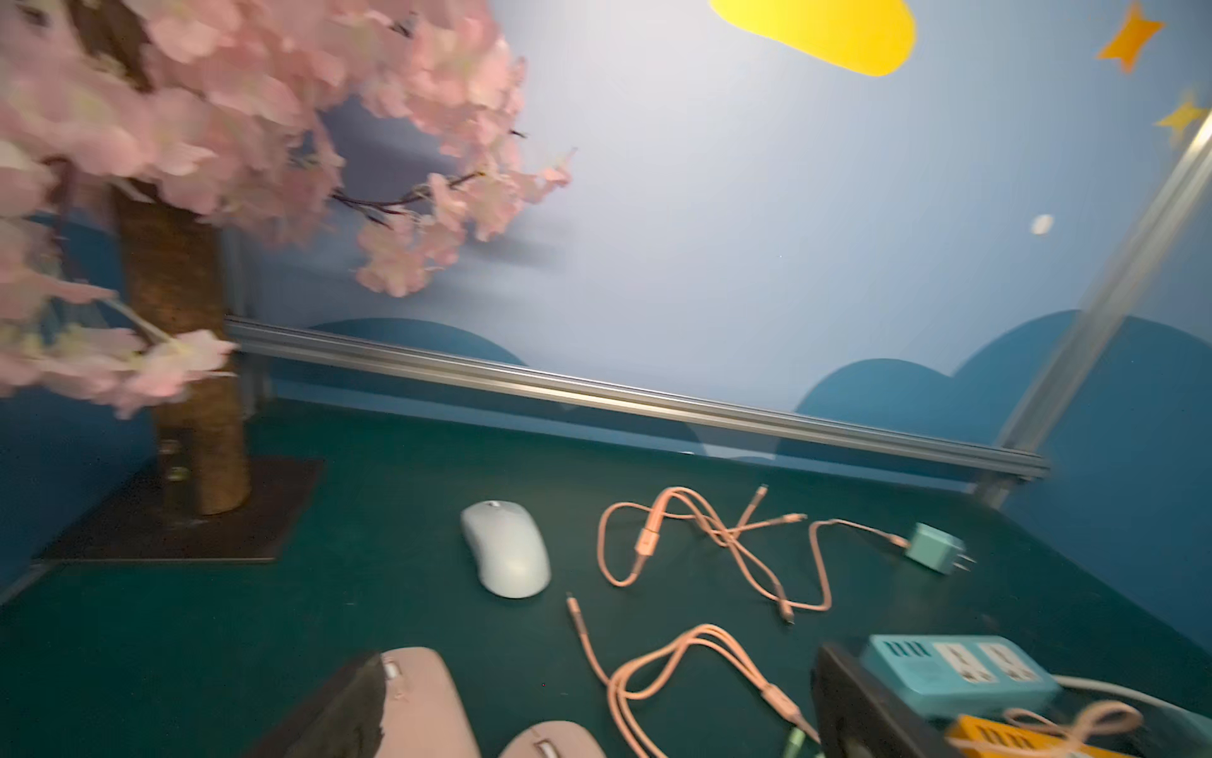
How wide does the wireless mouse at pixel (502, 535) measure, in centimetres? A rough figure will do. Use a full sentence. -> A grasp on the wireless mouse at pixel (502, 535) requires a jaw opening of about 5 centimetres.
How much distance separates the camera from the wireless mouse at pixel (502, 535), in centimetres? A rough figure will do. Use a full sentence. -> The estimated depth of the wireless mouse at pixel (502, 535) from the camera is 36 centimetres.
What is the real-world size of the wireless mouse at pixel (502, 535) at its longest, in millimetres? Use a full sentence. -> A ruler laid along the wireless mouse at pixel (502, 535) would read about 87 millimetres.
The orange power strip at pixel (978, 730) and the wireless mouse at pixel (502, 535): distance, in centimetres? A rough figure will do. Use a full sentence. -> The estimated distance from the wireless mouse at pixel (502, 535) to the orange power strip at pixel (978, 730) is 36 centimetres.
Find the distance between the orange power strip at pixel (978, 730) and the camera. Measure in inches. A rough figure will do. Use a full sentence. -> The orange power strip at pixel (978, 730) is at a depth of 11 inches.
